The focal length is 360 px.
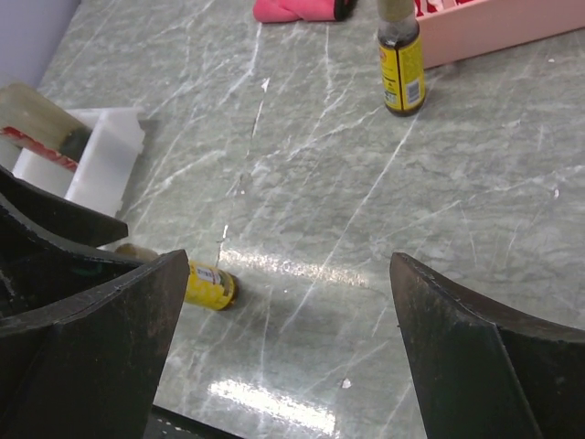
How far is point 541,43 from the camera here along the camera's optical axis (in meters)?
0.385

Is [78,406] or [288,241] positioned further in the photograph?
[288,241]

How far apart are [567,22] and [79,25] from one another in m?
0.822

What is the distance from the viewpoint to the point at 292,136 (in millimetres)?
449

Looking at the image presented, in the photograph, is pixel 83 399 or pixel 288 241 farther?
pixel 288 241

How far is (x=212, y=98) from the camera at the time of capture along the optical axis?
51.8 cm

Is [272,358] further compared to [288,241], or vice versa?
[288,241]

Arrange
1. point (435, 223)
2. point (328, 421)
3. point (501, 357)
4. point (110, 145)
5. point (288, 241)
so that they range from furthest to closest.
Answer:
point (110, 145), point (288, 241), point (435, 223), point (328, 421), point (501, 357)

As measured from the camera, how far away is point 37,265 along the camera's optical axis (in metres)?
0.172

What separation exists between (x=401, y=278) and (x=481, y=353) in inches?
2.36

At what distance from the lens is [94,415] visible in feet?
0.279

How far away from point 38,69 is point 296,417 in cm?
83.2

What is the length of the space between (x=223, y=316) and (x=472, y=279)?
25.8cm

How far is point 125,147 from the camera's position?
19.78 inches

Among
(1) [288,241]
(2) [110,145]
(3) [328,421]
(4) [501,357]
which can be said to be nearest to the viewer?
(4) [501,357]

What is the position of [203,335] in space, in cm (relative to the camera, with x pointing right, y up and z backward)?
(-10.7, -13.0, -39.7)

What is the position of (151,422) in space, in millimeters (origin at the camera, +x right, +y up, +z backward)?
(-159, -220, -381)

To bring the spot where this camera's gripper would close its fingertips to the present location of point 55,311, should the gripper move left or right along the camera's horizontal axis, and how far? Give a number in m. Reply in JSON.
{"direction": "left", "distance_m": 0.052}

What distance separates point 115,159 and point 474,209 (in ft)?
1.477

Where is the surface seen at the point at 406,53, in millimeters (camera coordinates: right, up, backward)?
(97, 150, -325)

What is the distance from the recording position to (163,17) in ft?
2.062

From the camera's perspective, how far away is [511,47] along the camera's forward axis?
0.395m

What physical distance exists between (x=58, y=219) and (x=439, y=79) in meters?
0.401

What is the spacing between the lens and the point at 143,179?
1.665 feet

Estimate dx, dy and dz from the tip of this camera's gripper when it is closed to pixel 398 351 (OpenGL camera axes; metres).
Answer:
(0.096, -0.104, -0.179)

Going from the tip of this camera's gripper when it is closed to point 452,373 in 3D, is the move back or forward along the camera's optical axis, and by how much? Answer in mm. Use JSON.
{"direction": "back", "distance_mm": 61}

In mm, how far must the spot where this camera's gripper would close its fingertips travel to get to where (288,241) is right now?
253
